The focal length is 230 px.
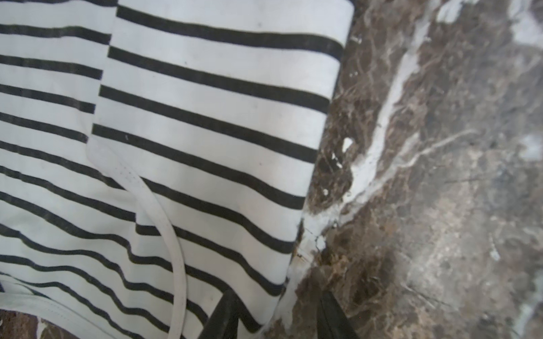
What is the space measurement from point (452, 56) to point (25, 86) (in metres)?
0.236

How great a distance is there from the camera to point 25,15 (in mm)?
145

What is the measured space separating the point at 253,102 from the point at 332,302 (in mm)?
81

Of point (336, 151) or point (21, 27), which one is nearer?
point (336, 151)

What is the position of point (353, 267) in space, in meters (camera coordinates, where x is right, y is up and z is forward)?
(0.035, -0.040, 0.097)

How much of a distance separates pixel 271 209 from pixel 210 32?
0.252ft

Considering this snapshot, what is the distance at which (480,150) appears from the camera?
0.079 metres

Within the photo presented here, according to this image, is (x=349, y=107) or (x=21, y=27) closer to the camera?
(x=349, y=107)

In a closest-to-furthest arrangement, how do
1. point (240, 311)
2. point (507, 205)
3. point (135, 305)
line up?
point (507, 205)
point (240, 311)
point (135, 305)

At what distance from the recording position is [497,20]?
7.5cm

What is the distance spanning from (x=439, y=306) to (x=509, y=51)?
9.0cm

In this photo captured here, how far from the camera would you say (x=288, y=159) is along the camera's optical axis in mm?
94

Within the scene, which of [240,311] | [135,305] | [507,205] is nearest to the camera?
[507,205]

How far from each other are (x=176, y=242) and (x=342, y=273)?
85mm

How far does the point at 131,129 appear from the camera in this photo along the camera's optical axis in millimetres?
122

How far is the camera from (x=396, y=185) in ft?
0.291

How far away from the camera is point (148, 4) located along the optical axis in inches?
4.33

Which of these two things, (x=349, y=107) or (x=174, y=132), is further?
(x=174, y=132)

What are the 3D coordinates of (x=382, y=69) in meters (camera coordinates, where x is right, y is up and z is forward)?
(0.043, 0.036, 0.087)

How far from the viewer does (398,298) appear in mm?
92

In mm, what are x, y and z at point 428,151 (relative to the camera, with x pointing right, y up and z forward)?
(59, 6, 84)

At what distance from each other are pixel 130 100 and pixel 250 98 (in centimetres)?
6.8

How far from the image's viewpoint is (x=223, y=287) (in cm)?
11.6
